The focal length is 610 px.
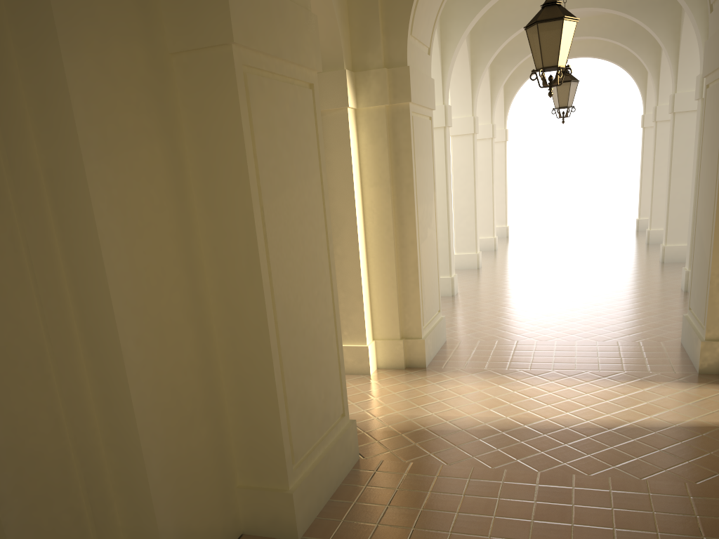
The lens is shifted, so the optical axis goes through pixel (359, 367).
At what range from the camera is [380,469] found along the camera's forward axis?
19.5 ft

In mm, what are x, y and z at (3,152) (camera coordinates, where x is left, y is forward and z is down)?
(1873, 3231, -1130)

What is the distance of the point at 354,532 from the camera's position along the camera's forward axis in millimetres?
4920

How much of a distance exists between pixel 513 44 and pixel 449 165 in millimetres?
8223

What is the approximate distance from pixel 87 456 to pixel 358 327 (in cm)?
526

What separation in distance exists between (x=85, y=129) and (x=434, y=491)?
3.84 metres

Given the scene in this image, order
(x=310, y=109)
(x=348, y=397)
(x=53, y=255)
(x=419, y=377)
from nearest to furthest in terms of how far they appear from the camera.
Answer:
(x=53, y=255) → (x=310, y=109) → (x=348, y=397) → (x=419, y=377)

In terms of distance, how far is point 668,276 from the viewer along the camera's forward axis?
45.8 ft

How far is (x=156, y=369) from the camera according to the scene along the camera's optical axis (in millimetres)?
3946

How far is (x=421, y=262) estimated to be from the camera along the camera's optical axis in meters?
8.71

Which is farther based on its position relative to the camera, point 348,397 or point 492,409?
point 348,397

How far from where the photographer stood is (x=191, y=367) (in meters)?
4.31

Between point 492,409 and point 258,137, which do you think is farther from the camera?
point 492,409

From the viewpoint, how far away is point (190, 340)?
14.1 ft

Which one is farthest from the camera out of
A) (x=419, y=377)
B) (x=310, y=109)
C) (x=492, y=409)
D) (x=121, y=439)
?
(x=419, y=377)

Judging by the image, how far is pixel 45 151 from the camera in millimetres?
3389

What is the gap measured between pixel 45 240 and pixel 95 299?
41 centimetres

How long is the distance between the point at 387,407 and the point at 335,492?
2.11 metres

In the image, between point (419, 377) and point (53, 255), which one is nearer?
point (53, 255)

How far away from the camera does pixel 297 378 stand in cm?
490

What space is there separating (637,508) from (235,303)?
353cm

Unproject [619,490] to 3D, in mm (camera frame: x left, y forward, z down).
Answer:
(-2197, 5193, 1042)

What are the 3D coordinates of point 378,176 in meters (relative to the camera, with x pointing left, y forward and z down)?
(-0.25, 8.23, -2.56)
